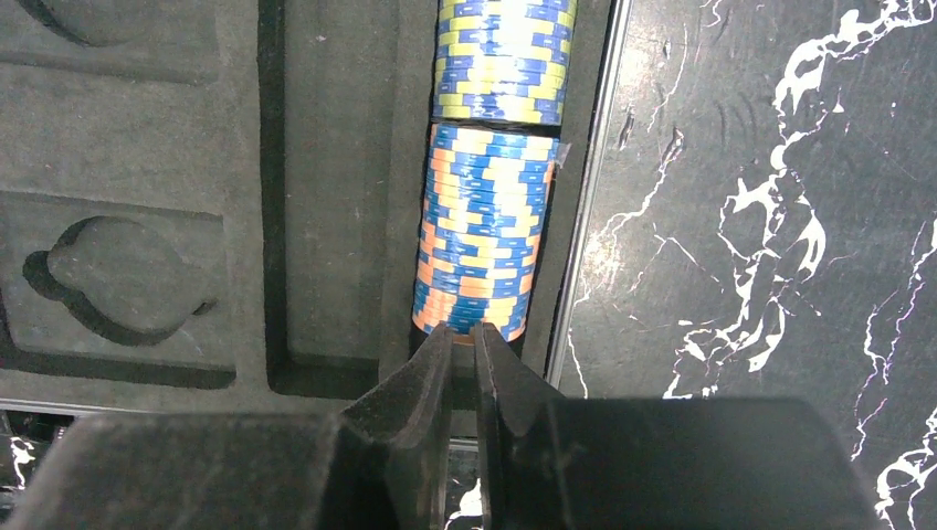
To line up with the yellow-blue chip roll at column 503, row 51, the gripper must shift right.
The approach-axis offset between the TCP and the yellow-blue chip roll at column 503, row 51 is 4 centimeters.
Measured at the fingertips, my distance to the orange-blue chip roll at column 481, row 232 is 3 centimeters.
